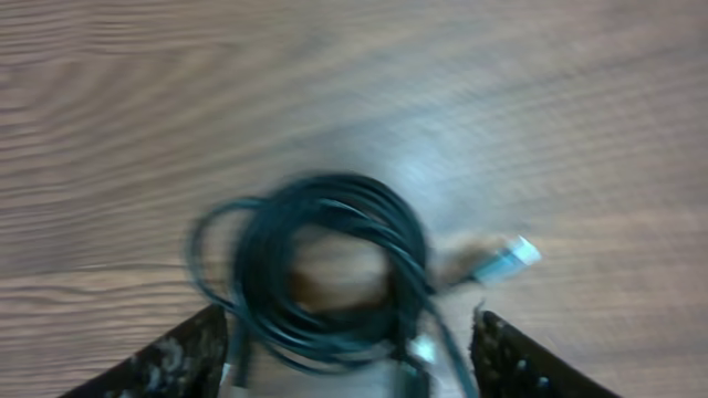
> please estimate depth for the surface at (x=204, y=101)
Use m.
0.207 m or so.
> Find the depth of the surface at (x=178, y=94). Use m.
Roughly 0.208 m from the viewpoint.
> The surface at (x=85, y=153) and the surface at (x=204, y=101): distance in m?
approx 0.075 m
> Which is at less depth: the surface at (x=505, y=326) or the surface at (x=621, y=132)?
Pretty sure it's the surface at (x=505, y=326).
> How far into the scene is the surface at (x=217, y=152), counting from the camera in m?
The depth is 0.206 m.
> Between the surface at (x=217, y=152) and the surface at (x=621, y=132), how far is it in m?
Around 0.232 m, point to point.
